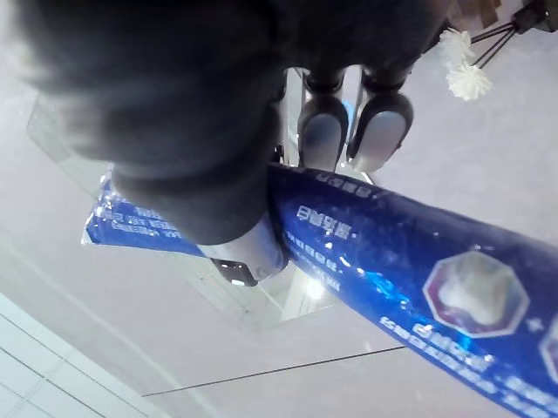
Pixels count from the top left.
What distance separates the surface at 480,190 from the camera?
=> 43.2 cm.
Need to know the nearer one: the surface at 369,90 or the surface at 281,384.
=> The surface at 369,90.
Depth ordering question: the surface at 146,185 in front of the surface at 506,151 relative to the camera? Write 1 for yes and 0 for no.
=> 1
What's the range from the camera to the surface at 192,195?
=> 6.5 cm.
